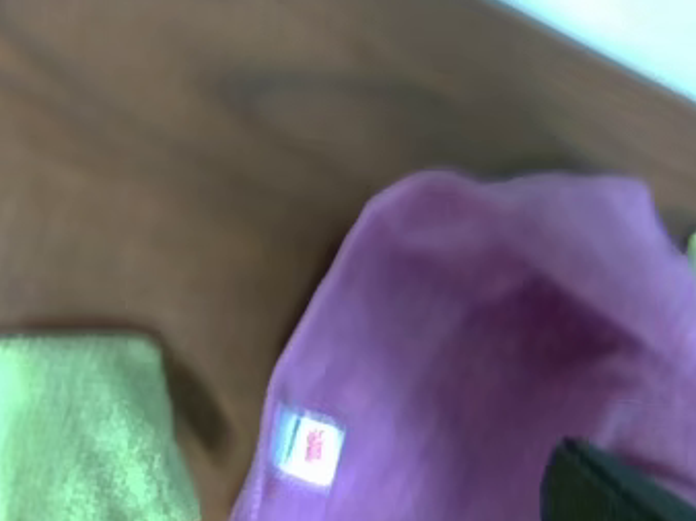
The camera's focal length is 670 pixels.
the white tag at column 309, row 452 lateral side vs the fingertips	right
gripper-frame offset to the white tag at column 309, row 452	right 1.9 cm, down 9.5 cm, forward 11.2 cm
